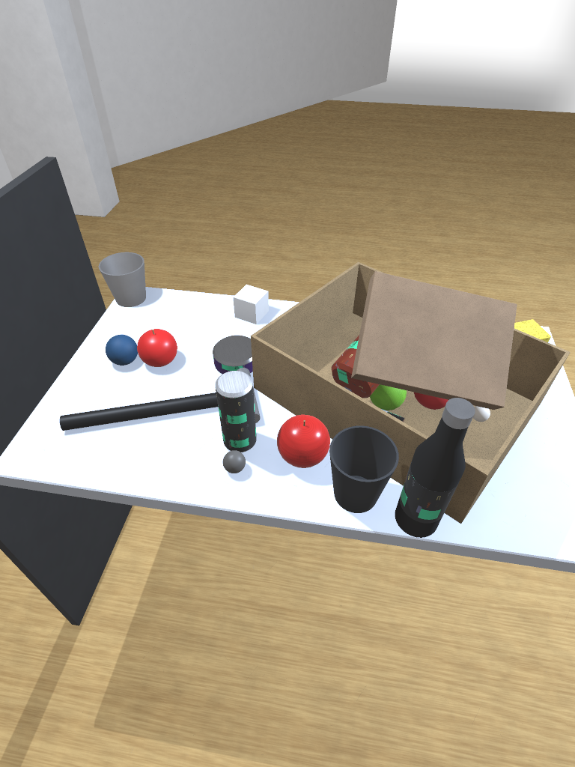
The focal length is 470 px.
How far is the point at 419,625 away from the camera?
1201 millimetres

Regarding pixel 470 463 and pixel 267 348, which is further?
pixel 267 348

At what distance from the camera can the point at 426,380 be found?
66.5 cm

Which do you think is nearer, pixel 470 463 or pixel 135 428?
pixel 470 463

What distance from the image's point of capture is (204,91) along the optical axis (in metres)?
3.543

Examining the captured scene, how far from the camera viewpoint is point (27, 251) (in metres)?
0.842

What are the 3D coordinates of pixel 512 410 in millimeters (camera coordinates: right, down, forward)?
(384, 45, 798)

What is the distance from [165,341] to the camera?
2.736ft

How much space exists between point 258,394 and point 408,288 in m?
0.310

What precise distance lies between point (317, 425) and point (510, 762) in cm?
93.0

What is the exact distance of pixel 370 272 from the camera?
0.896 m

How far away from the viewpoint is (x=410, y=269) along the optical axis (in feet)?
7.860

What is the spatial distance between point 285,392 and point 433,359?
0.789 feet

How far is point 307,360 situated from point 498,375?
0.339 meters

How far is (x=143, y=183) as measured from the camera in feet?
10.274

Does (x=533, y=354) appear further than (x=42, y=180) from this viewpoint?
No

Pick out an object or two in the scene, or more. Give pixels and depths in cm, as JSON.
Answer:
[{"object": "cube", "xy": [251, 304], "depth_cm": 93.2}, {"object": "cup", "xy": [126, 284], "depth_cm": 95.4}]

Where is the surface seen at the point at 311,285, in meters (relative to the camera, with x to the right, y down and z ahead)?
(0.115, -0.482, 2.290)
